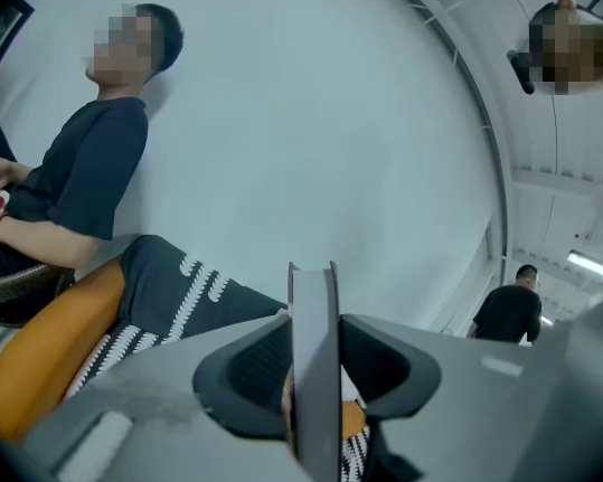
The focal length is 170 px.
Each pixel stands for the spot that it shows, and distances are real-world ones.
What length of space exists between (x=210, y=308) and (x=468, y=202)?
180.7 cm

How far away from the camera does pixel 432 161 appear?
29.73 inches

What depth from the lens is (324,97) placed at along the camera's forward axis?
52.1cm

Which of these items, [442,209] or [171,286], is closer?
[171,286]

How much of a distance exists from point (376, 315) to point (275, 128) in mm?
1128

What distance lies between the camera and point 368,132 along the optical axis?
610 millimetres

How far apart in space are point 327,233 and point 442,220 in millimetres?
871

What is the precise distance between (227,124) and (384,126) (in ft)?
2.17

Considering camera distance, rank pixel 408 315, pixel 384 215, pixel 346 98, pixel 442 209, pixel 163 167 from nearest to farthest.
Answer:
pixel 163 167 < pixel 346 98 < pixel 384 215 < pixel 442 209 < pixel 408 315

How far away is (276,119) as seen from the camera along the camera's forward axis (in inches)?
20.03

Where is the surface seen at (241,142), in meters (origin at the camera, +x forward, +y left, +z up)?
(0.505, 0.210, 0.332)

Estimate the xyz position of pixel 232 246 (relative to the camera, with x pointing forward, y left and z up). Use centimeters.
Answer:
(60.0, 25.5, -2.3)

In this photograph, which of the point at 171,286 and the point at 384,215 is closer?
the point at 171,286

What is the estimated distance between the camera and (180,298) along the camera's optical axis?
0.50 m

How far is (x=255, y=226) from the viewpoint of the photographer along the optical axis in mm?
604

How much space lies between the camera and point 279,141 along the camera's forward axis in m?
0.54

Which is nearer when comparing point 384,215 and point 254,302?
point 254,302

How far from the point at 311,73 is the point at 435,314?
207.4cm

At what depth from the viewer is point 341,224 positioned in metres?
0.70

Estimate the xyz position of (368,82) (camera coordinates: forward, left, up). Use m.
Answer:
(0.535, -0.293, 0.709)

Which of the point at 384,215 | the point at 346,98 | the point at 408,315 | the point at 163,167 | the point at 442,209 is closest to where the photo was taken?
the point at 163,167

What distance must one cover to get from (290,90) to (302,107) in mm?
84

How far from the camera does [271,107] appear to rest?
0.49 m
